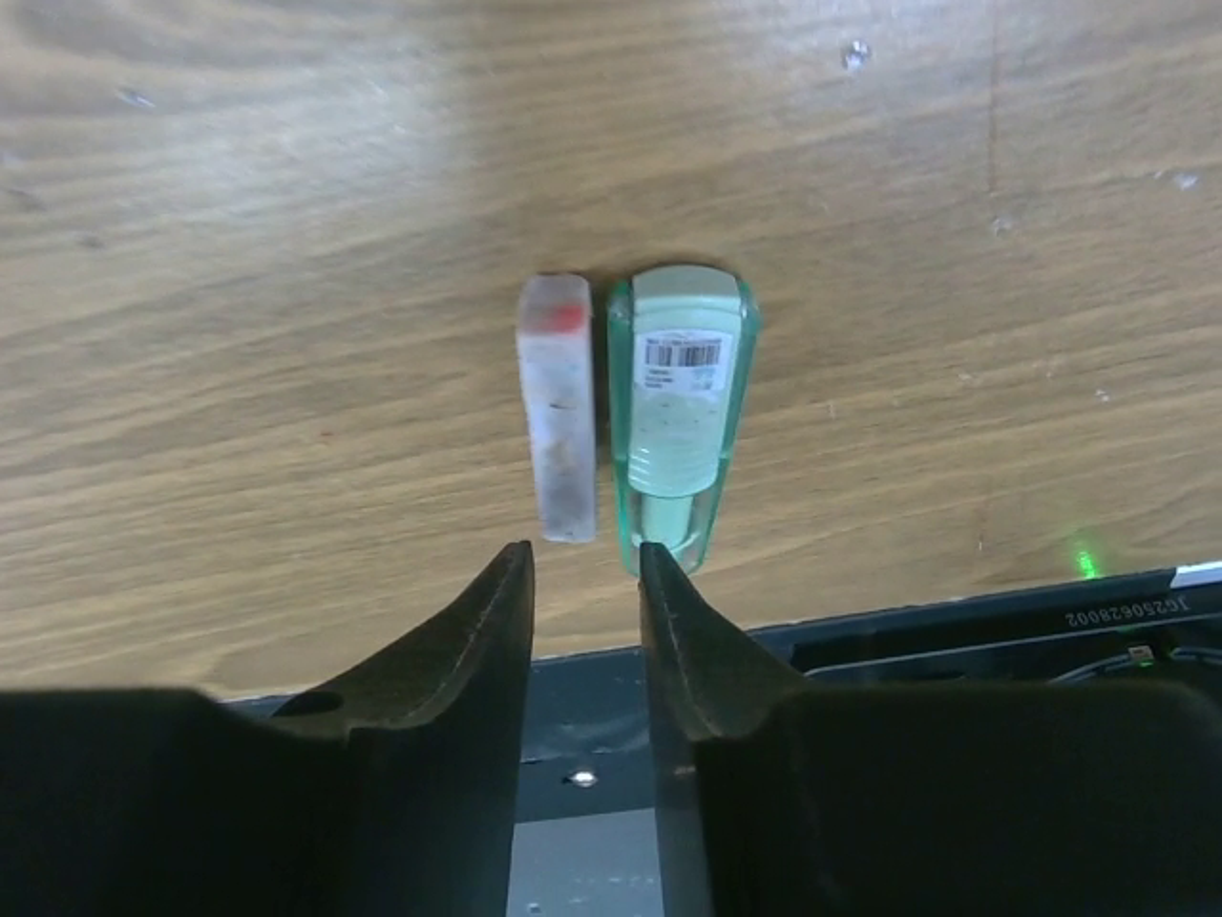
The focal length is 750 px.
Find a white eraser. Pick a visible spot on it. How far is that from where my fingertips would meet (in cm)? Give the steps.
Where the fingertips would meet: pixel (585, 562), depth: about 14.9 cm
White eraser: pixel (554, 310), depth: about 12.6 cm
Forward = object depth - fingertip depth = 12.6 - 14.9 = -2.3 cm
Right of the fingertips: about -0.4 cm
Down from the fingertips: about -4.5 cm
Total distance = sqrt(forward^2 + right^2 + down^2) = sqrt((-2.3)^2 + (-0.4)^2 + (-4.5)^2) = 5.1 cm
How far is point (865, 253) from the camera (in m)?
0.14
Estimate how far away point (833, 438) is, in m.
0.17
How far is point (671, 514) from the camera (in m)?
0.16
